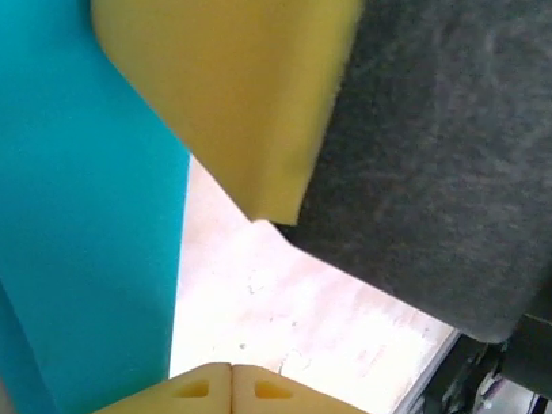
Need depth of the paper located at [33, 137] from the camera. No need to be exact.
about 7cm

How far is the paper located at [33, 137] to the spot at [286, 261]? No need to be exact.
about 8cm

The spot at [345, 319] — depth? No need to be exact.
about 18cm

